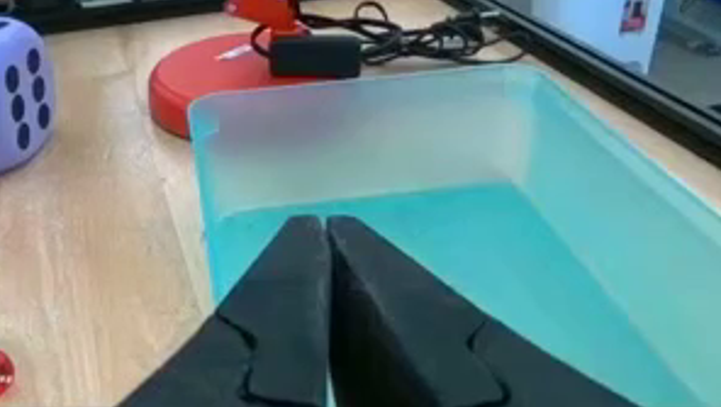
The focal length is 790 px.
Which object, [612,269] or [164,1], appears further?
[164,1]

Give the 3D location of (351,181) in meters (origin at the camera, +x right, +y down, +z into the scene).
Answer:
(-0.006, -0.012, 0.432)

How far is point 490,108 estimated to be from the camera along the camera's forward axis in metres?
0.43

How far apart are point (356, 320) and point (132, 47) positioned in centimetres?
60.8

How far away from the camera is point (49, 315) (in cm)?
35.3

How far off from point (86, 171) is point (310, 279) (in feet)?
1.36

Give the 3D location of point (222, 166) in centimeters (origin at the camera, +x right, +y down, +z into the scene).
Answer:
(-7.2, -1.9, 40.8)

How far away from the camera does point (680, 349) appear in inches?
12.74

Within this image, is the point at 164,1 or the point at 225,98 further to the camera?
the point at 164,1

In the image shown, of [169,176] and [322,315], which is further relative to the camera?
[169,176]

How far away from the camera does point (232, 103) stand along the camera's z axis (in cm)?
39.2

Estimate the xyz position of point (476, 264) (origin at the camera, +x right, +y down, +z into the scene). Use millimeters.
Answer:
(53, 28, 392)

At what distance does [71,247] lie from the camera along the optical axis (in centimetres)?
39.8

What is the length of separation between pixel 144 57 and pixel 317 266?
0.57 metres

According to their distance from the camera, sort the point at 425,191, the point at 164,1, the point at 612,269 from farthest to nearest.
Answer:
the point at 164,1, the point at 425,191, the point at 612,269

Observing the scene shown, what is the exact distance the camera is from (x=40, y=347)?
334 millimetres

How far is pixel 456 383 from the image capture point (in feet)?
0.21

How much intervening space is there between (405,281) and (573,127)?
1.046 feet

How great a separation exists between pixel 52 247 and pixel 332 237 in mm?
337

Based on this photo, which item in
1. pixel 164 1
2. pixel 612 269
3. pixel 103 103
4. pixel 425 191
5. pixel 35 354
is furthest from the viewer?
pixel 164 1

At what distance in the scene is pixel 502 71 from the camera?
0.42m

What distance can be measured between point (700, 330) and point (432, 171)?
16.5 centimetres

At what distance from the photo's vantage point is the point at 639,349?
34.3 cm
